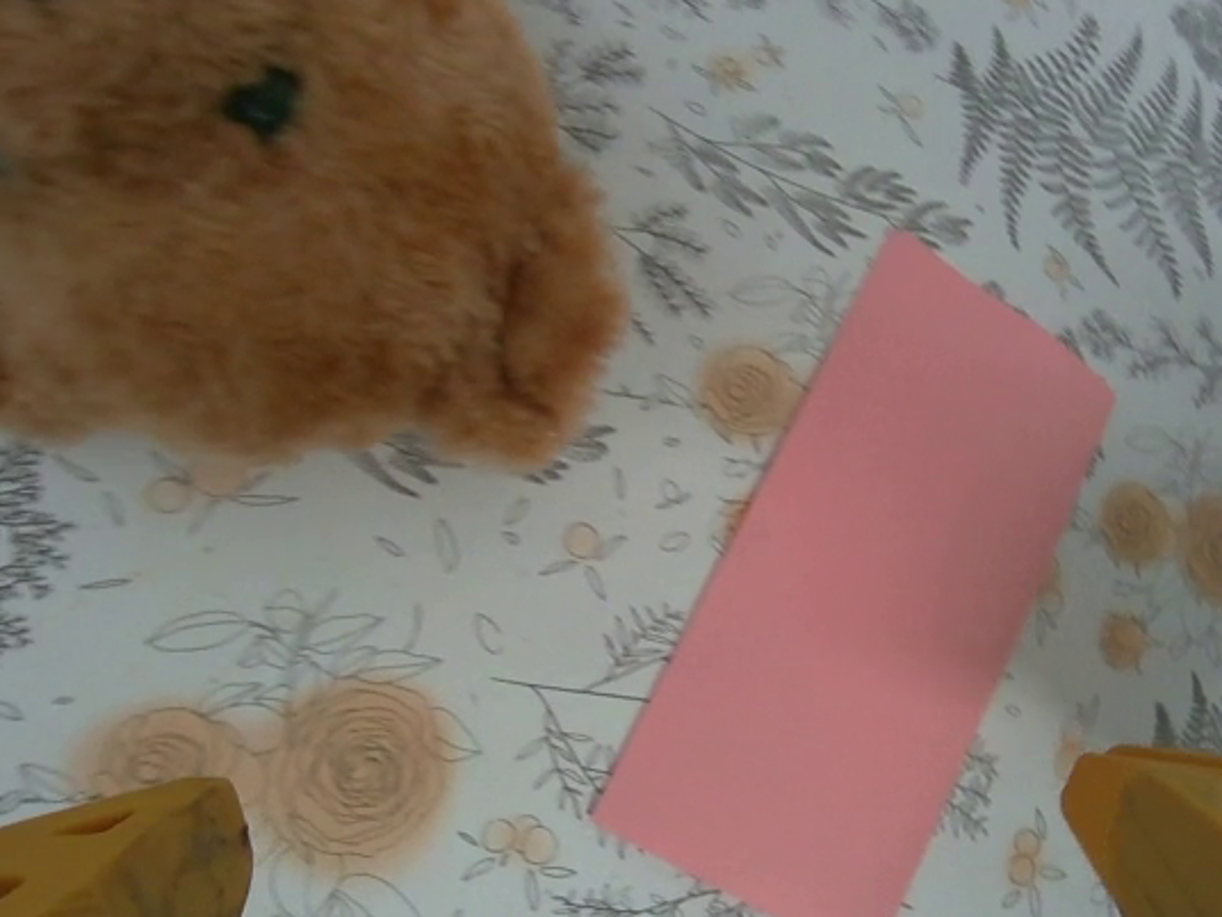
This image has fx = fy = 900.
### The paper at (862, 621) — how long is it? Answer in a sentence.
The physical length of the paper at (862, 621) comes to roughly 0.201 meters.

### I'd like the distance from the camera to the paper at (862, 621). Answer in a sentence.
The paper at (862, 621) sits 0.263 meters from the camera.

